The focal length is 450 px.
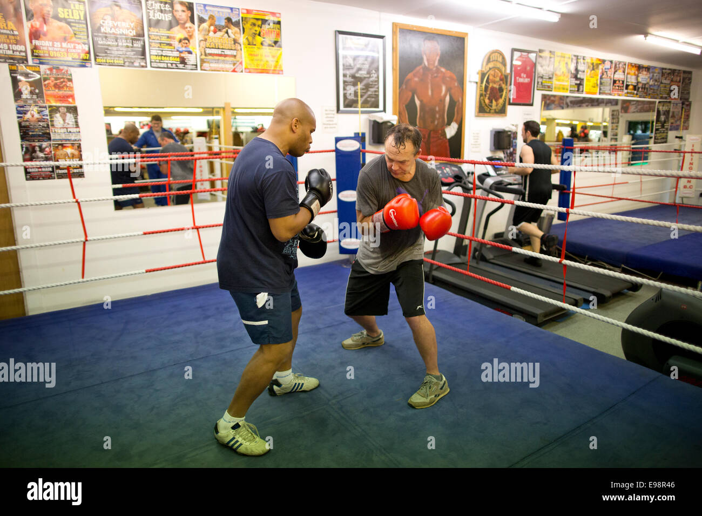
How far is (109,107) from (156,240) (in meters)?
1.06

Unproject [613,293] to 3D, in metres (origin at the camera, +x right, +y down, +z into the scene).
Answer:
(2.27, 0.31, 3.85)

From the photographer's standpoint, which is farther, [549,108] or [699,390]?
[549,108]

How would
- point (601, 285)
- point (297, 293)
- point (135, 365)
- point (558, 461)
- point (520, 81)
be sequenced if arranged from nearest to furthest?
point (558, 461) < point (297, 293) < point (135, 365) < point (601, 285) < point (520, 81)

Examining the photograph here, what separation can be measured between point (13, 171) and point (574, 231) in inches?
226

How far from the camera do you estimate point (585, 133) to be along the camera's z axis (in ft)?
24.0

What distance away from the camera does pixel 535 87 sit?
5941 mm

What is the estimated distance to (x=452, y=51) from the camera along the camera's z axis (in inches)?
199

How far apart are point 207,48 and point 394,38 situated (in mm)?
1974

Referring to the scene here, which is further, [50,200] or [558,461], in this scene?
[50,200]

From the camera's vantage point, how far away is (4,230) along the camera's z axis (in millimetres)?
3135

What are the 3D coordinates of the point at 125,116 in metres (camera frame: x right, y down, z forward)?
(-1.72, -1.08, 3.40)

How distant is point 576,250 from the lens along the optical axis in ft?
16.8

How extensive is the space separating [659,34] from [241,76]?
5537 mm

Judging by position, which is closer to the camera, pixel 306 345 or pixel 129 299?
pixel 306 345

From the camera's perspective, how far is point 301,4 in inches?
157

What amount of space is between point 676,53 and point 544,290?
600 centimetres

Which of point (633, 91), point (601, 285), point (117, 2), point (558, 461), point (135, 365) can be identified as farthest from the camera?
point (633, 91)

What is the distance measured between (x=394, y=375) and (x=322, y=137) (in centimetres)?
279

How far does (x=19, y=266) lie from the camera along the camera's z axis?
3195 millimetres

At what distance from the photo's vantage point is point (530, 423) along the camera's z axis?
72.2 inches

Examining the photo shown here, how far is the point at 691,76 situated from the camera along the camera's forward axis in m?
8.56
